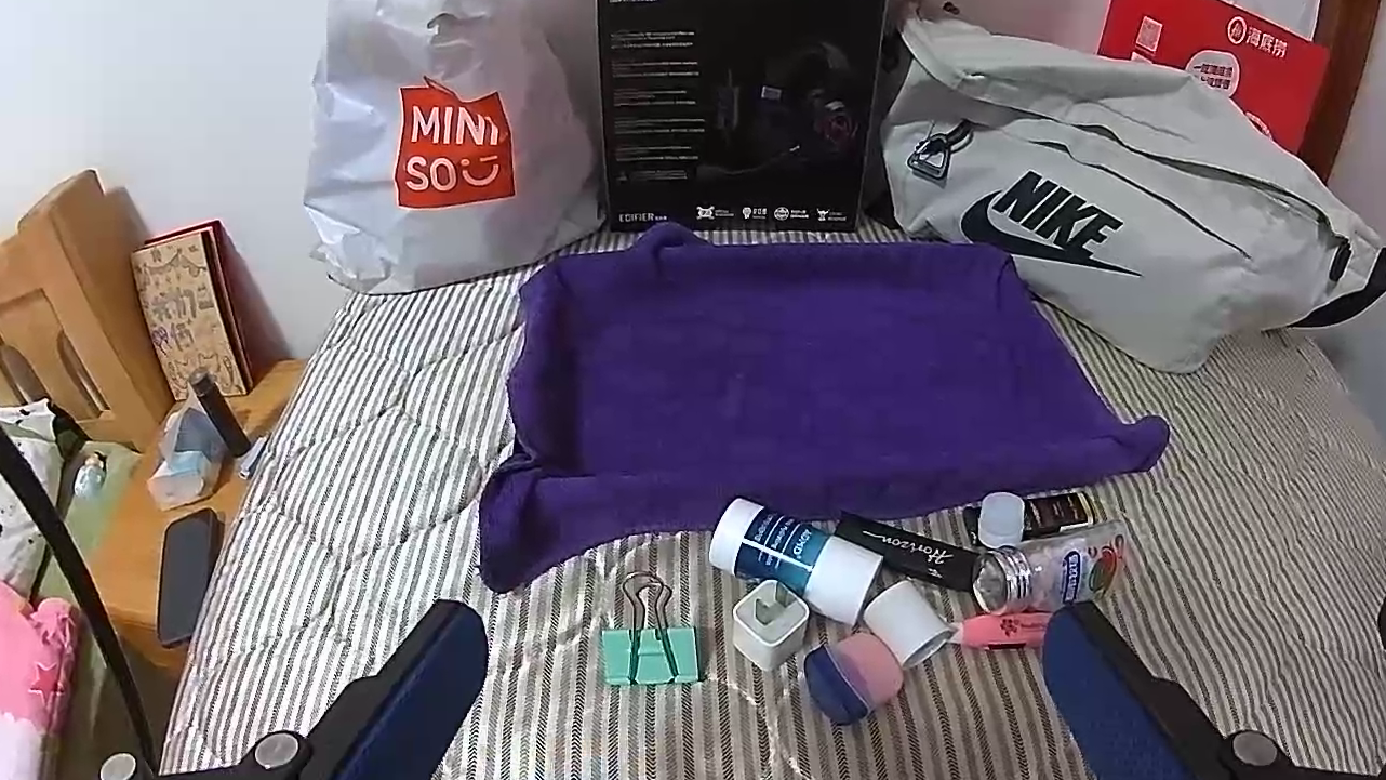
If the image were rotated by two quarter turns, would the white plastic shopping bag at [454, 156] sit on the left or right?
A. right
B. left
A

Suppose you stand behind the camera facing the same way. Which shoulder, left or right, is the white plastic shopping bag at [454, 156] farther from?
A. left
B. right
B

